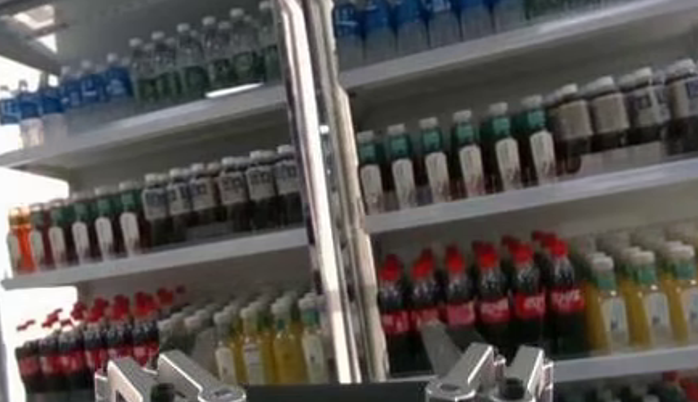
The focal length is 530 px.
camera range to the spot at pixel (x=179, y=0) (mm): 1550
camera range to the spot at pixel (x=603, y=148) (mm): 1147
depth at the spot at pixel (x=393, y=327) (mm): 1143
